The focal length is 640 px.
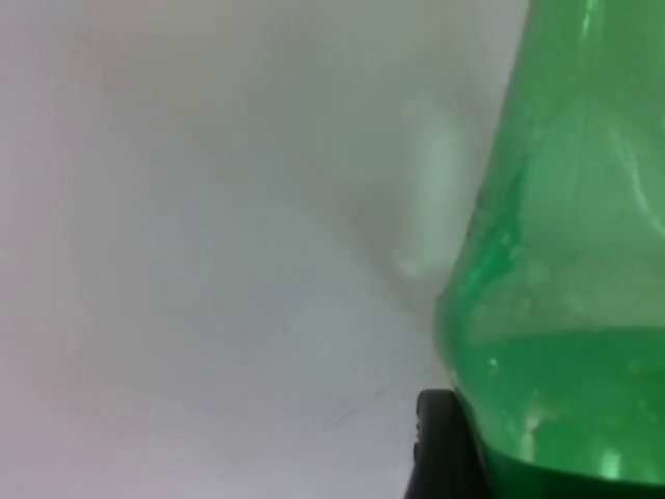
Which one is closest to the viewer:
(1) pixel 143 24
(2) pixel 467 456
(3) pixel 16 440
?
(2) pixel 467 456

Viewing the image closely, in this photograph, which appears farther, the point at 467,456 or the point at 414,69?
the point at 414,69

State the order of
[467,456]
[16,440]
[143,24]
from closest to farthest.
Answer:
[467,456] → [143,24] → [16,440]

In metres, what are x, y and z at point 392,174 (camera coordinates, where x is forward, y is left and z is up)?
(0.150, -0.013, 0.021)

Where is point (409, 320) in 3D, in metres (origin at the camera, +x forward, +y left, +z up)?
(0.158, -0.018, -0.015)

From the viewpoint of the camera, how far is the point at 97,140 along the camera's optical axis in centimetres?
14.9

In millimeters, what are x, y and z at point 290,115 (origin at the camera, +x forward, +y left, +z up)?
(148, 11, 34)

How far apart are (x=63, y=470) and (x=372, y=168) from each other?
0.111m

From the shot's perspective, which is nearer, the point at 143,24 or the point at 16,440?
the point at 143,24

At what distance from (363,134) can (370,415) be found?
0.071m

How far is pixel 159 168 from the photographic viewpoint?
0.493 ft

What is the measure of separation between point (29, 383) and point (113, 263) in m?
0.039

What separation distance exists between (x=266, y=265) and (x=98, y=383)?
0.053 meters

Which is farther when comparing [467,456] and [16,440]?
[16,440]

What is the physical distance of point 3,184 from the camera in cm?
15.2

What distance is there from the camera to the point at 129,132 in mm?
149

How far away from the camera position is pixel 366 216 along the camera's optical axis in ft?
0.500

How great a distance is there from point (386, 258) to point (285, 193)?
1.14 inches

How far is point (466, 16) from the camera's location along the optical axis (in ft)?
0.477

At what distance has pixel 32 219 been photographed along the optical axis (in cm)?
15.3

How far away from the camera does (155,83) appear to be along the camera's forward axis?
5.77 inches

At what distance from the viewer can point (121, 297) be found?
15.7cm

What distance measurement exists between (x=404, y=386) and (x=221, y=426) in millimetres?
48
